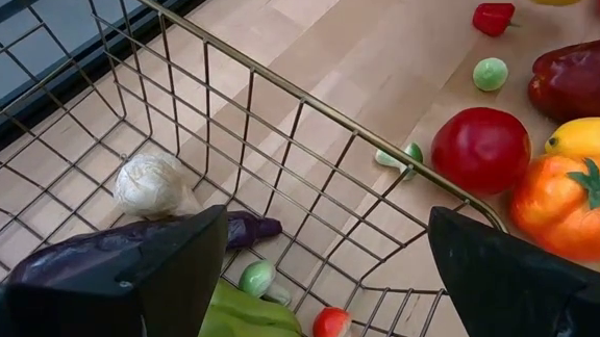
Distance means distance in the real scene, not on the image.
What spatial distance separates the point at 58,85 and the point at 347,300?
28.3 cm

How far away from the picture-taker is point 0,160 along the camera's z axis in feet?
0.83

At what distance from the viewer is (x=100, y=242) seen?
0.20m

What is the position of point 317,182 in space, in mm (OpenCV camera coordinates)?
(14, 11, 276)

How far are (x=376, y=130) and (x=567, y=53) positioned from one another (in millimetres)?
185

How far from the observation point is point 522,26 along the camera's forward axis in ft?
1.23

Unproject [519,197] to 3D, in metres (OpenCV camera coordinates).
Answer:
(0.166, 0.022, 0.255)

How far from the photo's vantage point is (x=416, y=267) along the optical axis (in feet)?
0.84

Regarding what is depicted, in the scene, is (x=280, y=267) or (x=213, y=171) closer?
(x=280, y=267)

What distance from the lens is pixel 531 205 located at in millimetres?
244

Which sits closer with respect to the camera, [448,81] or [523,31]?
[448,81]

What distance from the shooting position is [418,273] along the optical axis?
25.5cm

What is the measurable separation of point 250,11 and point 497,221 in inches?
11.70

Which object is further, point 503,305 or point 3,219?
point 3,219

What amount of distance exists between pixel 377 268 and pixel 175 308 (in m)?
0.20

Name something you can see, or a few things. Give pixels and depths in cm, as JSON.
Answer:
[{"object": "purple eggplant", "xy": [107, 247], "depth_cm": 20.0}, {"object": "white garlic", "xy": [149, 182], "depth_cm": 21.6}]

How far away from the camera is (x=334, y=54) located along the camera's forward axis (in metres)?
0.33

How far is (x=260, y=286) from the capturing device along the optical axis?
217 millimetres
